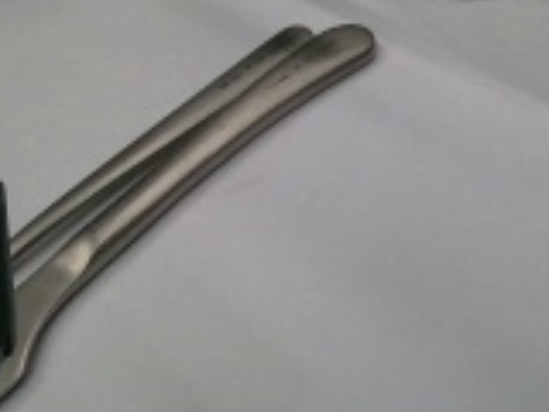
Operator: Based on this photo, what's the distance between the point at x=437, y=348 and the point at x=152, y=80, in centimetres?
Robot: 12.5 cm
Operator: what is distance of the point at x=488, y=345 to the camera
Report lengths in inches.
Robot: 6.3 in
